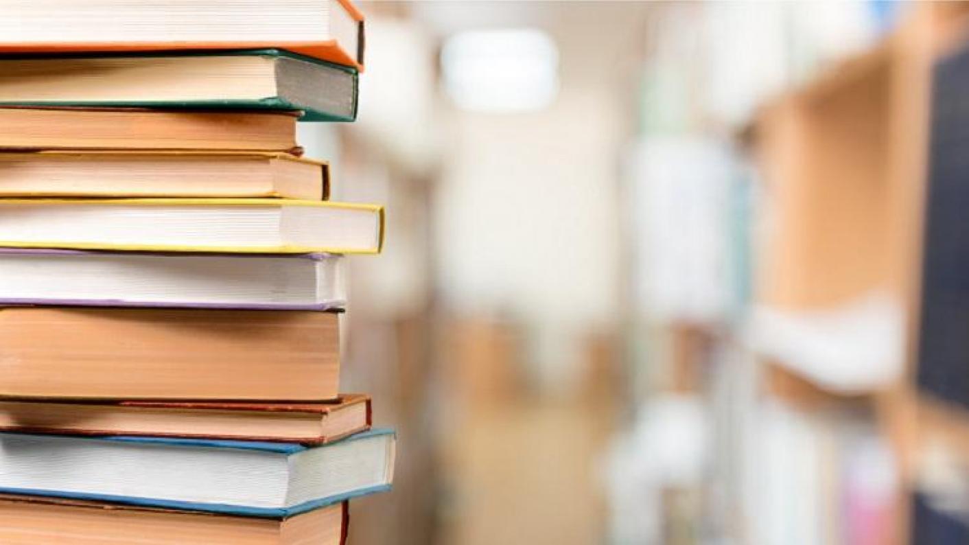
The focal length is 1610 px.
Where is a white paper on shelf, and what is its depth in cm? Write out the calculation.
Location: (836, 342)
Edge pixels: (747, 335), (904, 347)
Span in pixels = √((904 − 747)² + (347 − 335)²) = 157 px
True span ≈ 26.1 cm
Distance from the camera = focal length × true span ÷ span in pixels = 1610 × 26.1 ÷ 157 = 267.6 cm
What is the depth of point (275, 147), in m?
2.002
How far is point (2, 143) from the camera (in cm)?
201.0
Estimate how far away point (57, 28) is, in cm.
199.7
